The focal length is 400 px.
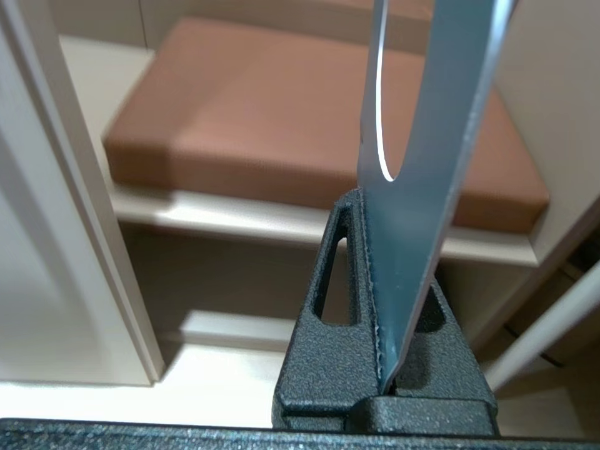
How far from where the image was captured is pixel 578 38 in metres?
0.580

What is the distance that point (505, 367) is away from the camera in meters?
0.735

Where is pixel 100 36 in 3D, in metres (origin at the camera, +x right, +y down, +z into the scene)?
(-0.433, -0.411, 0.902)

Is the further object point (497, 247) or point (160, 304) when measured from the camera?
point (160, 304)

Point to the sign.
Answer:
(424, 125)

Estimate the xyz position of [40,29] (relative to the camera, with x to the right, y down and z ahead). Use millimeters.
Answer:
(-214, -162, 345)

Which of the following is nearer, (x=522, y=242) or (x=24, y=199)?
(x=24, y=199)

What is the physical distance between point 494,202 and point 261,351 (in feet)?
1.917

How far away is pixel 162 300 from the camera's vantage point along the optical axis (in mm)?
902

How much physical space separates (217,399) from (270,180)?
0.500 meters

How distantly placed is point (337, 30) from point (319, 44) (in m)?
0.060

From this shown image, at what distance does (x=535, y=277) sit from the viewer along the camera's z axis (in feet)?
2.101

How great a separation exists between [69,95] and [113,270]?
0.804 ft

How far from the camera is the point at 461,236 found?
0.637 meters

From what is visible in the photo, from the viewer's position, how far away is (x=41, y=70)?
350mm

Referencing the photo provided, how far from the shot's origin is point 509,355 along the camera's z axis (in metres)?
0.720

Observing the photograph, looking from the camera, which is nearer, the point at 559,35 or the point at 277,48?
the point at 559,35

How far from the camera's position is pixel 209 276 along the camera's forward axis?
0.948 meters
